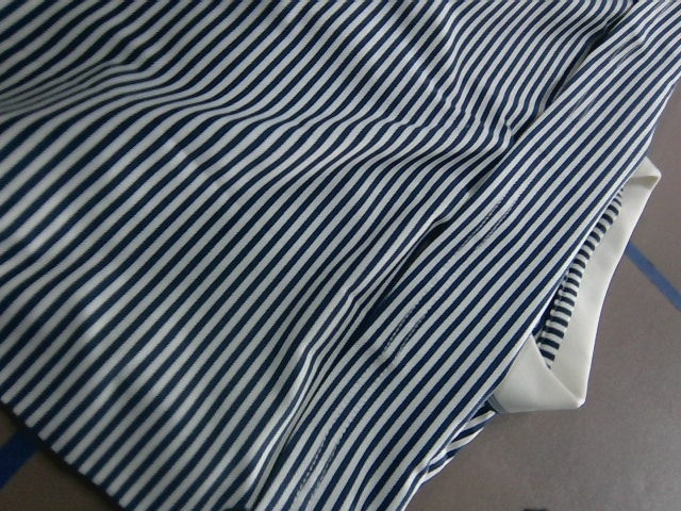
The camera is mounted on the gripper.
Depth to pixel 321,322, please. ~21.5 cm
checking depth order, pixel 607,442 or pixel 364,343 nearer the camera? pixel 364,343
Give me the depth of pixel 170,99. ~20.4 cm
How far is pixel 137,291 from me, looking through this camera? ~19.2 cm
Depth to pixel 272,275, please. ~21.4 cm
depth of pixel 329,428 ~21.0 cm
In the actual world, pixel 137,291 is how far from pixel 607,442? ~25.6 cm
